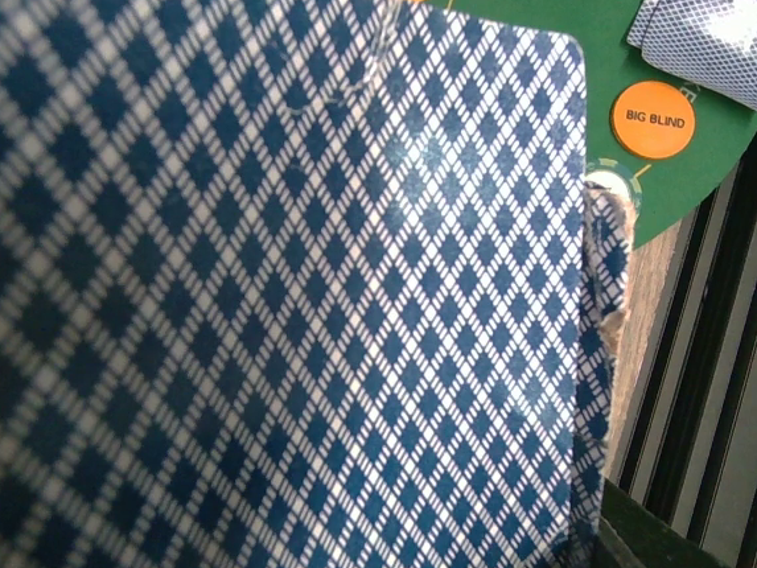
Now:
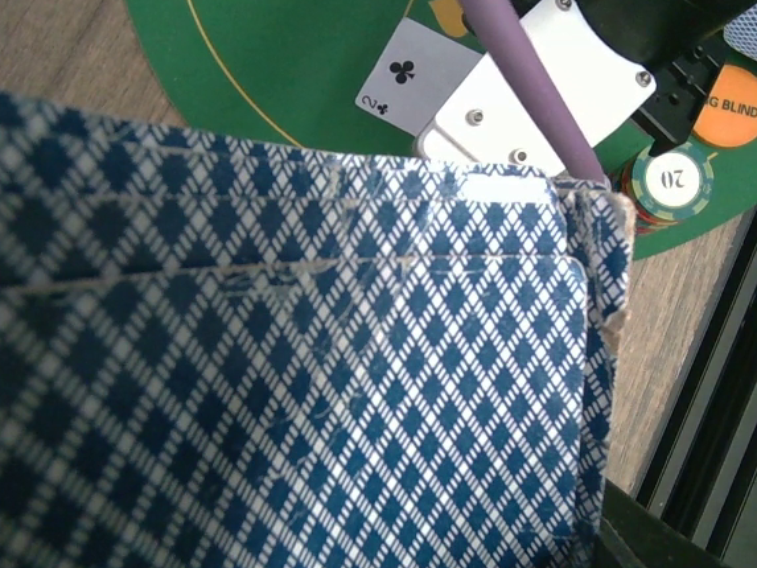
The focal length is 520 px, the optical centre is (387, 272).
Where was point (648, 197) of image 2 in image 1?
hidden
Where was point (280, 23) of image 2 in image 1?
hidden
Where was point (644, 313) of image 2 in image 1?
hidden
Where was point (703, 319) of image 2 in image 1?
[655, 325]
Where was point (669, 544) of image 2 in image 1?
on the gripper
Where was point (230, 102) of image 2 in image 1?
hidden
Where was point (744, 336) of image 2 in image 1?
[696, 337]
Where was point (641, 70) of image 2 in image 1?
hidden
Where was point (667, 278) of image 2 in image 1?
hidden
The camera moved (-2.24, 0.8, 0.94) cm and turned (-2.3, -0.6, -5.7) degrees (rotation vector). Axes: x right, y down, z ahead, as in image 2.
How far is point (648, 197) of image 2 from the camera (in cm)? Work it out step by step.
Same point in image 1: hidden, so can't triangulate
Depth: about 24.3 cm
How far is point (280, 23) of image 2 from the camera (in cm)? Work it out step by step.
Same point in image 1: hidden, so can't triangulate
Depth: about 30.6 cm
